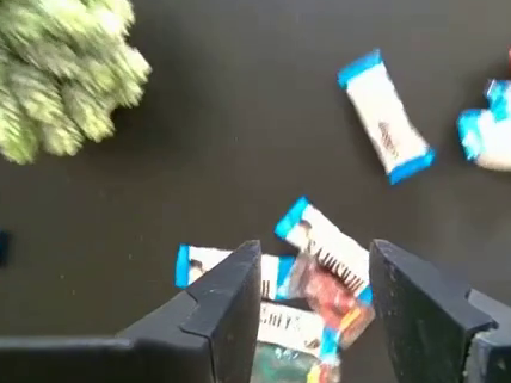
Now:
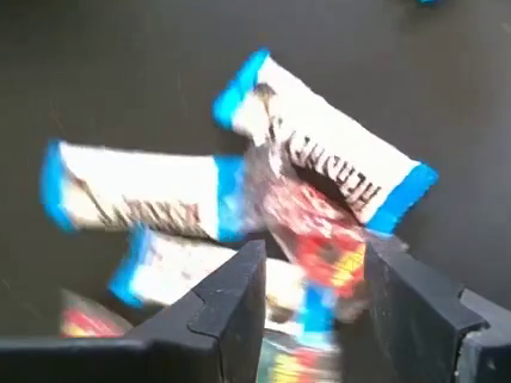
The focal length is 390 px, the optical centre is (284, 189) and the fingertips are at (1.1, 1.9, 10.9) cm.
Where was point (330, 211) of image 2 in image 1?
[339, 290]
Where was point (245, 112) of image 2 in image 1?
[294, 234]
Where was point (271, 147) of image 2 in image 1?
[308, 255]
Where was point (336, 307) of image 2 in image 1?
[339, 340]
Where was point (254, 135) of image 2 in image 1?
[301, 247]
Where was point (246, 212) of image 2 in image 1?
[294, 288]
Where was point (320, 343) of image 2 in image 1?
[331, 359]
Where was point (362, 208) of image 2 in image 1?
[354, 291]
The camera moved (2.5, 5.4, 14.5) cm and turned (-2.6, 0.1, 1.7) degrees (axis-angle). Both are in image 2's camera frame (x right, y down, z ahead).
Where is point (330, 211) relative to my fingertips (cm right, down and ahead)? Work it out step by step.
Same point in image 1: (339, 290)
Lens distortion: small
Without the rotation = (339, 290) rotated by (2.6, -0.1, -1.7) degrees = (340, 270)
Shift in y = 270 − 211 = 59 px
Pixels from centre = 270 − 189 = 81 px
Depth = (focal length × move down − pixels from centre × move ahead) ÷ shift = (390 × 5.4 − 81 × 14.5) ÷ 59 = (2106 − 1174.5) ÷ 59 = 931.5 ÷ 59 = 15.8 cm
Right of the camera = (x − centre x) × depth ÷ focal length = (330 − 284) × 15.8 ÷ 390 = 1.9 cm
Down from the camera = (y − centre y) × depth ÷ focal length = (211 − 189) × 15.8 ÷ 390 = 0.9 cm
From the fingertips = (right, down, depth) − fingertips = (1.9, 0.9, 15.8) − (1.1, 1.9, 10.9) = (0.8, -1.0, 4.9) cm
Would the fingertips close on that exact spot? no
